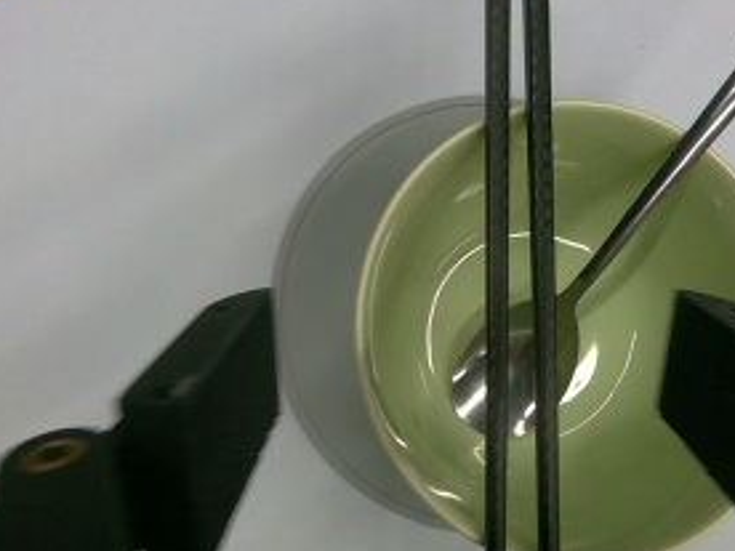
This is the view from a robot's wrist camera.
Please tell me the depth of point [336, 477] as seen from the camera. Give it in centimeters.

20.3 centimeters.

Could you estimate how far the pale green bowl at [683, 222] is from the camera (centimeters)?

Looks like 17.0 centimeters.

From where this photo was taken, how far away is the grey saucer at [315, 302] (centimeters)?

About 20.7 centimeters.

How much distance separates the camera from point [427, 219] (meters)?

Roughly 0.167 meters from the viewpoint.

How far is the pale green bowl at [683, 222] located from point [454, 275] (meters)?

0.074 meters or so.

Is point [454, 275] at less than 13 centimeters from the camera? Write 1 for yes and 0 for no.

0

